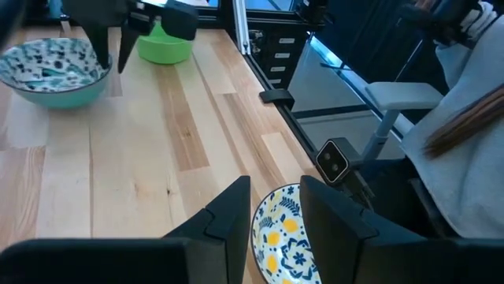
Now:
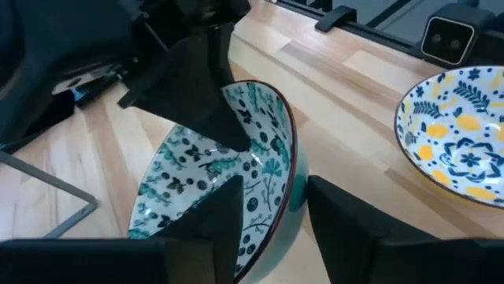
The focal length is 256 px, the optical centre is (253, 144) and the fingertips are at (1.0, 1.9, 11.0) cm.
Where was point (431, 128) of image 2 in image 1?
[287, 221]
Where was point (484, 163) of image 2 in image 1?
[306, 265]
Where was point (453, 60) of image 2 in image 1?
[330, 178]
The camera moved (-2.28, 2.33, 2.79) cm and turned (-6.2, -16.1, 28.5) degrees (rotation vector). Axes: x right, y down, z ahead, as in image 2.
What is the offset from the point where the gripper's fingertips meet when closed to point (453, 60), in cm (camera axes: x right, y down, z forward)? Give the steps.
Same point in image 1: (330, 178)
Lens distortion: small, but there's too little parallax to triangulate reliably
Estimated depth ≈ 25.9 cm
Right of the camera ≈ 20.6 cm
Down from the camera ≈ -8.6 cm
From the fingertips = (right, down, depth) - fingertips = (20.6, -8.6, 25.9) - (1.0, 1.9, 11.0) = (19.6, -10.5, 14.9) cm
Is that point where the fingertips would close? no
